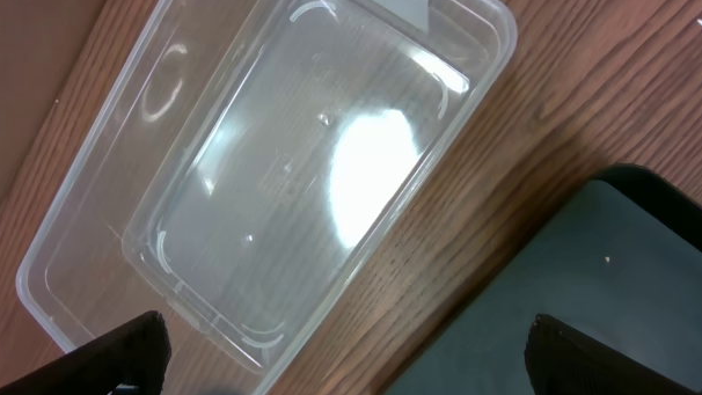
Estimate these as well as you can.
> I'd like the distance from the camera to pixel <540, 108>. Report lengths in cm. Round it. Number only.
27
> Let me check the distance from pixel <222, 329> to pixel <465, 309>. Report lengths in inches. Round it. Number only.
8
